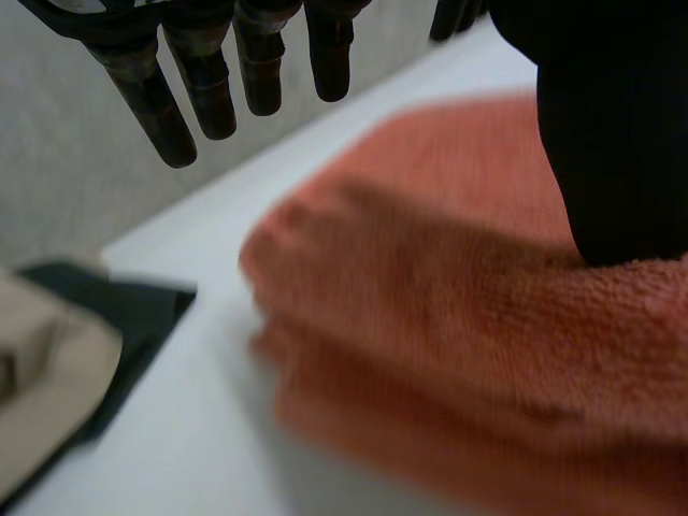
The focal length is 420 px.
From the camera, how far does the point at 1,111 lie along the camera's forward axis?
479 mm

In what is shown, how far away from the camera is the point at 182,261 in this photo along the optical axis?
37.0 centimetres

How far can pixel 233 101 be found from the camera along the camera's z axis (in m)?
0.604

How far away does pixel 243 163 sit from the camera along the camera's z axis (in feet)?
2.050

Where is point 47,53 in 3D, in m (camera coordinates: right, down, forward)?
(-0.346, -0.243, 0.487)

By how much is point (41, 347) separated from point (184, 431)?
8.9 cm

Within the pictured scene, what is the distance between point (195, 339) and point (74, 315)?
0.064 metres

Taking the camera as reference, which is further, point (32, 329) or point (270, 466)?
point (32, 329)

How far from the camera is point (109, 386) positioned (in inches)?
8.80

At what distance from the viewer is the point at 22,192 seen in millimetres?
506

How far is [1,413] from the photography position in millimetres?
201

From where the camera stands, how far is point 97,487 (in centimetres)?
18.3

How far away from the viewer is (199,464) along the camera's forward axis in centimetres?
17.6

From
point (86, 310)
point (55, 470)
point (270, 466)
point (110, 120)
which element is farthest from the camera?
point (110, 120)

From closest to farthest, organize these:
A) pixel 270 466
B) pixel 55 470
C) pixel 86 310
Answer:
pixel 270 466 → pixel 55 470 → pixel 86 310

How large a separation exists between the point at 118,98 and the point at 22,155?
0.131m

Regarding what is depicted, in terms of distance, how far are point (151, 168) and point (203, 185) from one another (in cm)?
7.4

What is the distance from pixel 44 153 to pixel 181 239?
0.236m

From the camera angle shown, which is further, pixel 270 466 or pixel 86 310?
pixel 86 310

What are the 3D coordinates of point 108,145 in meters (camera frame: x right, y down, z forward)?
(-0.305, -0.150, 0.539)

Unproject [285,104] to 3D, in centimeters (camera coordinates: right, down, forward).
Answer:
(-9.1, -24.1, 64.5)

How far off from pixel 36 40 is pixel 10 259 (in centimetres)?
26.0
